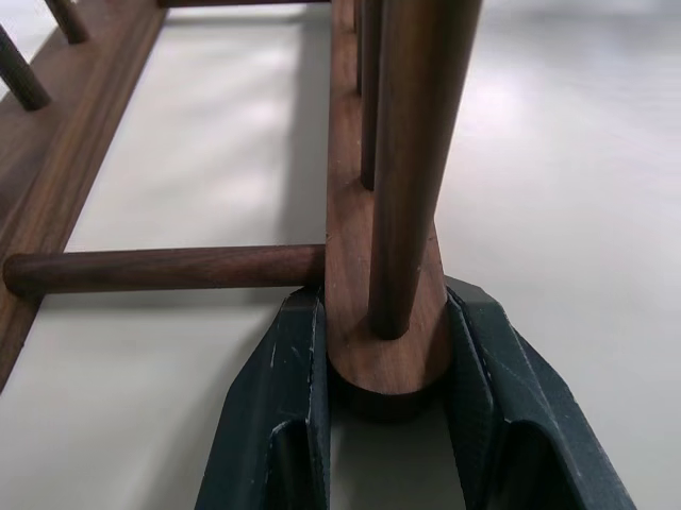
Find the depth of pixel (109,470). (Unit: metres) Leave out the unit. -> 0.081
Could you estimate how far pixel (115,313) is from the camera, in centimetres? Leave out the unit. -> 10.1
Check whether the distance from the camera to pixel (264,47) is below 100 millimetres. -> No
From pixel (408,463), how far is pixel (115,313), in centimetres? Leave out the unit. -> 7.5
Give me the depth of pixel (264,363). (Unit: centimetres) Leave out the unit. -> 6.7
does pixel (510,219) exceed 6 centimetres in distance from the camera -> Yes
